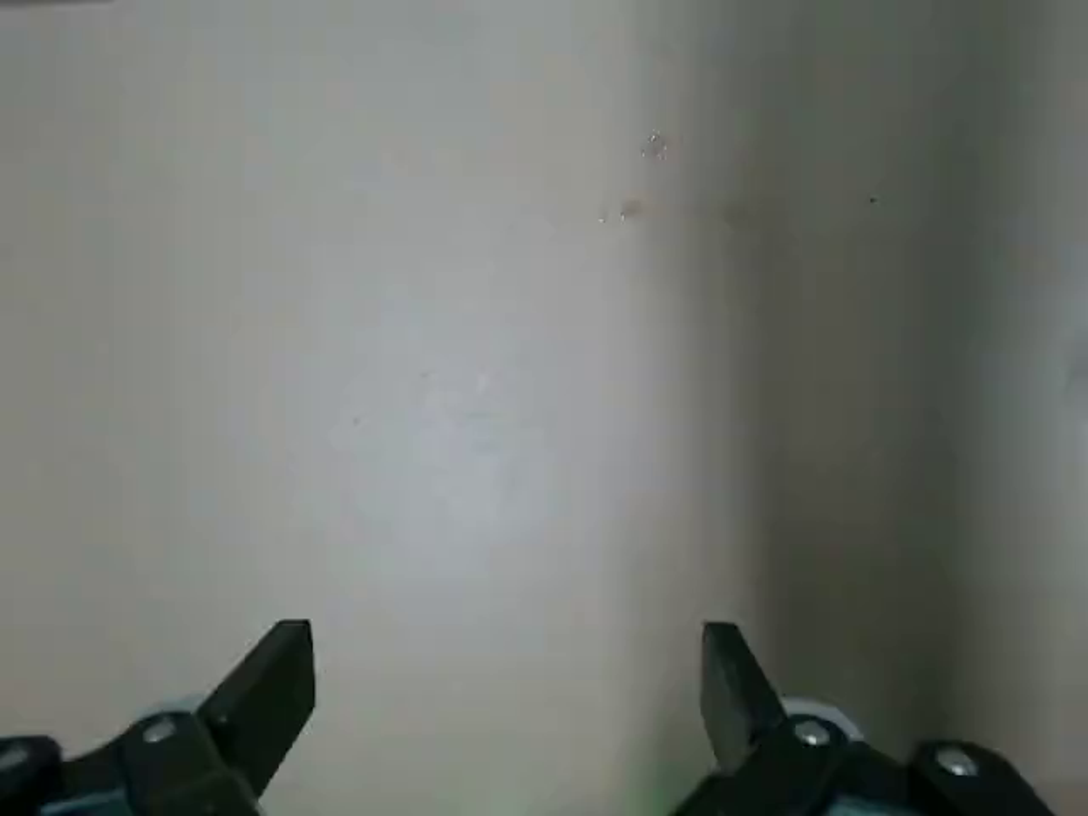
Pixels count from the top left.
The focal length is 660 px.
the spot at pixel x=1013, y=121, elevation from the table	0 centimetres
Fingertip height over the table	42 centimetres
